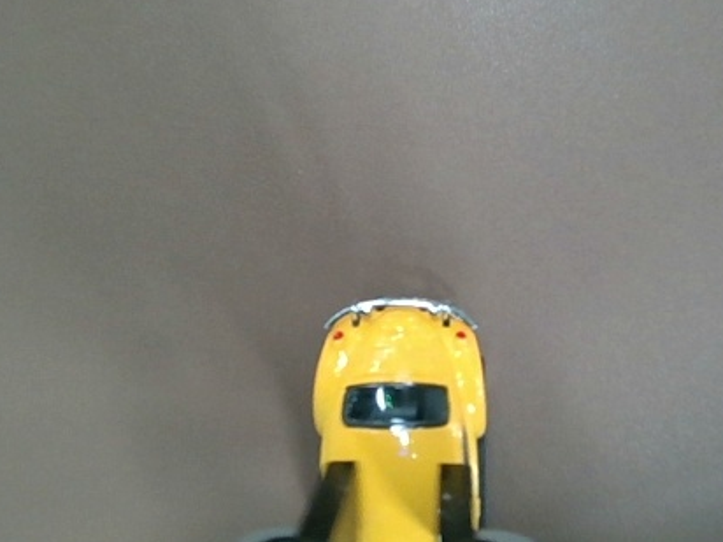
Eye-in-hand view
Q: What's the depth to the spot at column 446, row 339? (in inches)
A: 6.5 inches
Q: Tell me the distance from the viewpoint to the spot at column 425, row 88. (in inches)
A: 7.3 inches
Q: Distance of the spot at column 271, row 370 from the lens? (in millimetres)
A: 200 millimetres
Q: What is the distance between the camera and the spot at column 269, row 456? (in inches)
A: 8.0 inches
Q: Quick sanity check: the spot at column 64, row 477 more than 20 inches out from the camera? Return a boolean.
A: False
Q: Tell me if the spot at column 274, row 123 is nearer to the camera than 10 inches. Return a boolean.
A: True
